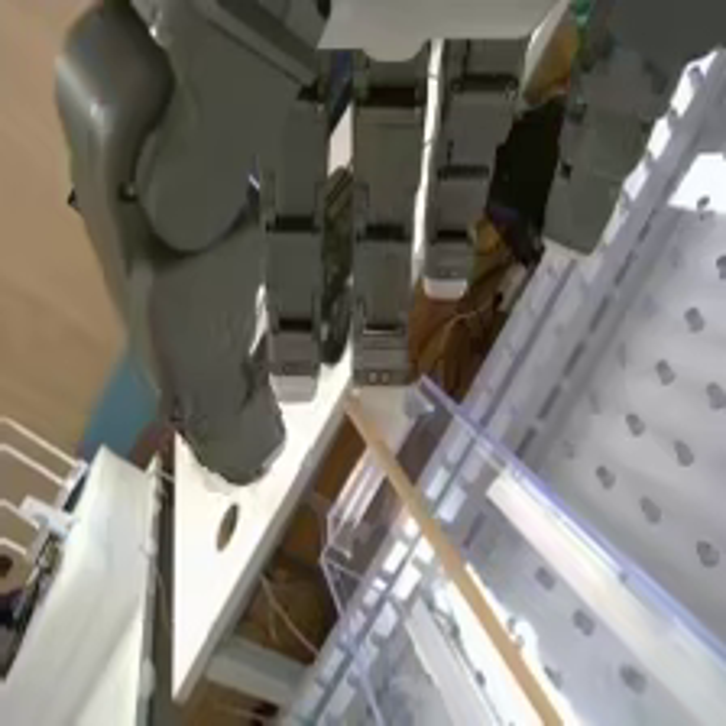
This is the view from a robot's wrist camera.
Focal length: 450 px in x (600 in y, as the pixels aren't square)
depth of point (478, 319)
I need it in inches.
Point (478, 319) sits about 60.8 inches away.
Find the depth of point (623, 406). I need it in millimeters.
It's about 233 millimeters away.
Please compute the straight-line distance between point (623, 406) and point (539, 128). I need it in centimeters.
Just about 84.9 centimeters.
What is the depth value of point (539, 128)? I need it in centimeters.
The camera is 94.7 centimeters from point (539, 128).
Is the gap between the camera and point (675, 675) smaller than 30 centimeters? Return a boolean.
true
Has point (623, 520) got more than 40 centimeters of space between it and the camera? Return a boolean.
false
